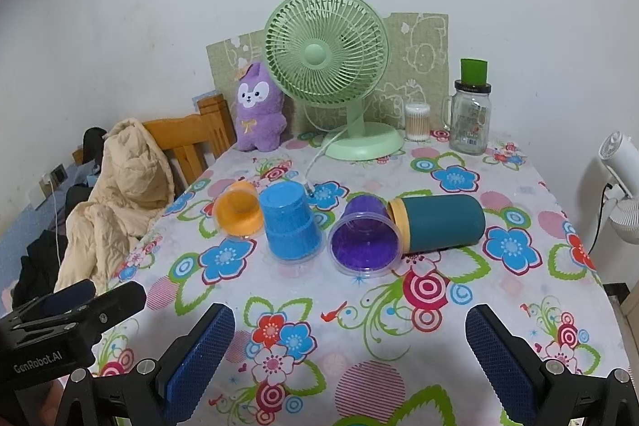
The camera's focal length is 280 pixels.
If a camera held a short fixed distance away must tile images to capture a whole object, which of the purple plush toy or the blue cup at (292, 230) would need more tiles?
the purple plush toy
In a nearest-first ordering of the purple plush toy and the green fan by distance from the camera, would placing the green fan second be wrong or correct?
wrong
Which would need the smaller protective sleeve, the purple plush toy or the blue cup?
the blue cup
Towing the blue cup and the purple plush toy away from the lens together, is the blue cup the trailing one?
yes
